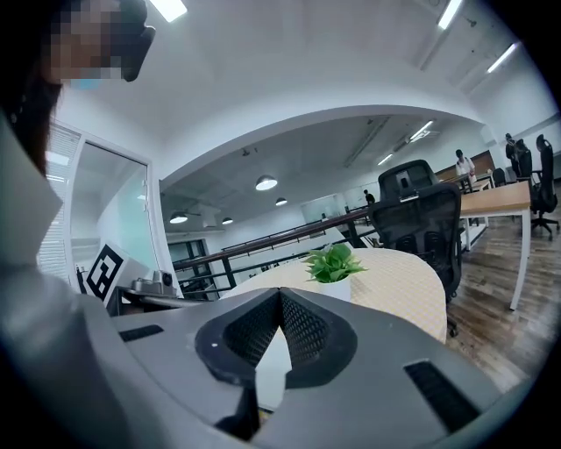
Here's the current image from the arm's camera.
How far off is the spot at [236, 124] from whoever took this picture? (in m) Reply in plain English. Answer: It's 1.28 m away.
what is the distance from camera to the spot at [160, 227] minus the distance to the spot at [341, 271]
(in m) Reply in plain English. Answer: 0.95 m farther.
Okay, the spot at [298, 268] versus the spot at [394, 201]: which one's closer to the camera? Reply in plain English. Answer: Going with the spot at [394, 201].
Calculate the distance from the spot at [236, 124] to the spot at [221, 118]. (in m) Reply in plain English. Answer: My estimate is 0.27 m.
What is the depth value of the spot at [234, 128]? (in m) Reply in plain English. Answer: Close to 1.28 m.
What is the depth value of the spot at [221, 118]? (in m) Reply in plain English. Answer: Estimated at 1.31 m.
